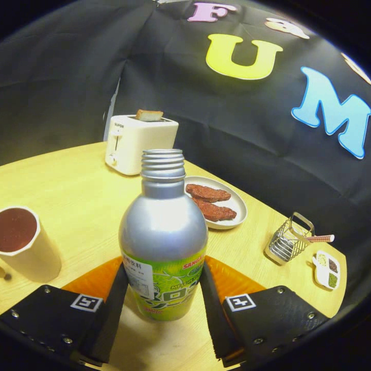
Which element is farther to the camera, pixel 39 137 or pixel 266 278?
pixel 39 137

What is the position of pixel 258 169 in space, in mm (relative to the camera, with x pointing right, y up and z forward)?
(264, 71, 573)

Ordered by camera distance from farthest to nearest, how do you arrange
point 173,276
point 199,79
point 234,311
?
1. point 199,79
2. point 173,276
3. point 234,311

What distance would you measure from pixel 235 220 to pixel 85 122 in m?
1.006

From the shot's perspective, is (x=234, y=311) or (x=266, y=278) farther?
(x=266, y=278)

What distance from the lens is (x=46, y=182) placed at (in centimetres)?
34.4

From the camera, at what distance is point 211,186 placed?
0.478 metres

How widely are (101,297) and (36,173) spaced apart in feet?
1.679

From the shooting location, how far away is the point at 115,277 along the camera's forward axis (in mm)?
96

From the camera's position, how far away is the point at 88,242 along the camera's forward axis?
24.5 centimetres

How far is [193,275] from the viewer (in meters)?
0.105

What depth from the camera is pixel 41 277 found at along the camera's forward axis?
134 millimetres

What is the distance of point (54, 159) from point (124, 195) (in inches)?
13.43

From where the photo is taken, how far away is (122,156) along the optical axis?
0.423m

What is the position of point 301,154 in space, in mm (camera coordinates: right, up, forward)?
(399, 126, 466)

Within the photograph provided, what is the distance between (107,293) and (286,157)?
612 millimetres

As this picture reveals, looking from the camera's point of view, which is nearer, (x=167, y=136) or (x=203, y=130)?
(x=167, y=136)

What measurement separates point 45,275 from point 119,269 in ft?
0.529

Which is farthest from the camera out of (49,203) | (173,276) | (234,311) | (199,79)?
(199,79)

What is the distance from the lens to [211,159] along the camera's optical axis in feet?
2.201

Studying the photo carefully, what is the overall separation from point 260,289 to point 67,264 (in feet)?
0.897

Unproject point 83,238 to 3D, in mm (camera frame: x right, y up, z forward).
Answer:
(-180, -109, 249)

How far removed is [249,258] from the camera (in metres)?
0.291
